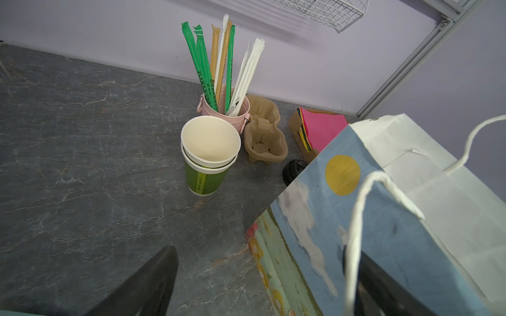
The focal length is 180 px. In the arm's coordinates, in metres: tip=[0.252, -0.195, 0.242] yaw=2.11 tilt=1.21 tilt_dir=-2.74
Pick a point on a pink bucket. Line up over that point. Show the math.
Pink bucket: at (238, 121)
Where the gripper would land: (198, 299)
Offset right in the image ~ 0.011 m
Offset up in the image ~ 0.252 m
Image right, in the arm's axes = (cos(yaw), sin(yaw)) = (cos(2.11), sin(2.11)) = (-0.513, 0.858)
Image up, in the arm's axes = (-sin(yaw), cos(yaw)) = (-0.858, -0.513)
Move = offset right * image right + offset up * image up = 0.011 * (-0.513, 0.858) + 0.252 * (-0.858, -0.513) = (-0.222, -0.120) m
New position = tip + move = (0.252, -0.195) + (-0.222, -0.120) = (0.030, -0.315) m
Distance to move = sqrt((-0.222)**2 + (-0.120)**2) = 0.252 m
Lined up before moving (within 0.02 m)? 0.252 >= 0.02, so no
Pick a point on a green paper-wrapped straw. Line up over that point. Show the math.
Green paper-wrapped straw: at (232, 30)
Where the gripper would land: (198, 299)
Offset right in the image ~ -0.037 m (measured in the arm's xy plane; from this camera angle, the point appears right of the landing spot)
Offset up in the image ~ 0.368 m
Image right, in the arm's axes = (cos(yaw), sin(yaw)) = (cos(2.11), sin(2.11)) = (-0.513, 0.858)
Image up, in the arm's axes = (-sin(yaw), cos(yaw)) = (-0.858, -0.513)
Move = offset right * image right + offset up * image up = -0.037 * (-0.513, 0.858) + 0.368 * (-0.858, -0.513) = (-0.297, -0.221) m
New position = tip + move = (0.252, -0.195) + (-0.297, -0.221) = (-0.045, -0.416) m
Distance to move = sqrt((-0.297)**2 + (-0.221)**2) = 0.370 m
Lined up before moving (within 0.02 m)? 0.370 >= 0.02, so no
